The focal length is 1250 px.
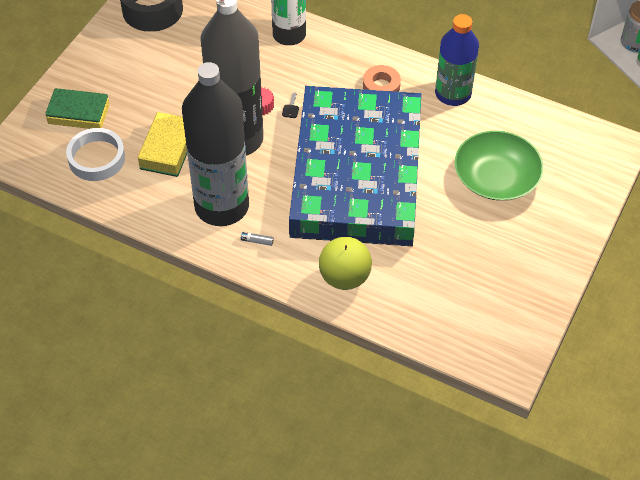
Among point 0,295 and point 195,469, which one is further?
point 0,295

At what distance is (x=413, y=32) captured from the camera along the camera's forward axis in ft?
10.87

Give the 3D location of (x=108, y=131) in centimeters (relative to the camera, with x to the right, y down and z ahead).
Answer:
(-34.8, -17.9, 206.3)

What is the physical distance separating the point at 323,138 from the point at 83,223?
0.41 metres

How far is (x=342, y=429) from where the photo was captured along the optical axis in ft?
8.66

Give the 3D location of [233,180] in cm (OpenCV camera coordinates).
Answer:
(-13.1, -9.0, 189.9)

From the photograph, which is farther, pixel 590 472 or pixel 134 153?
pixel 590 472

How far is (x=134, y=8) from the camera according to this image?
7.199 feet

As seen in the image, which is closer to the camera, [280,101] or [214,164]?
[214,164]

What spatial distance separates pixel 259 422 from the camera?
2.65 metres

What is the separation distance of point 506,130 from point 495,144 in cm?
5.0

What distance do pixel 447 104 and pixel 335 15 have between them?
4.218ft

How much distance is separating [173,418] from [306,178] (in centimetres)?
87.7

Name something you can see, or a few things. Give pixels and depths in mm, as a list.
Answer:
- box (356,166): 1988 mm
- bottle (216,149): 1827 mm

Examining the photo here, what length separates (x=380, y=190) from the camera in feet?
6.43

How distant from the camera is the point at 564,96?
3.18 m

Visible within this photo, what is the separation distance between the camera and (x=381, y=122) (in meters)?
2.04

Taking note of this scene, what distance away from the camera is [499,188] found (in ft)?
6.63
